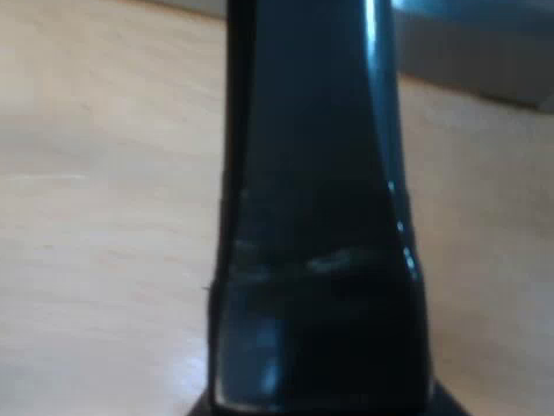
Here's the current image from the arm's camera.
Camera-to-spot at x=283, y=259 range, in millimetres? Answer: Roughly 83 millimetres.
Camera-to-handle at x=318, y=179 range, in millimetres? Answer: Roughly 85 millimetres.
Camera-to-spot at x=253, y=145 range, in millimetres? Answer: Roughly 86 millimetres.
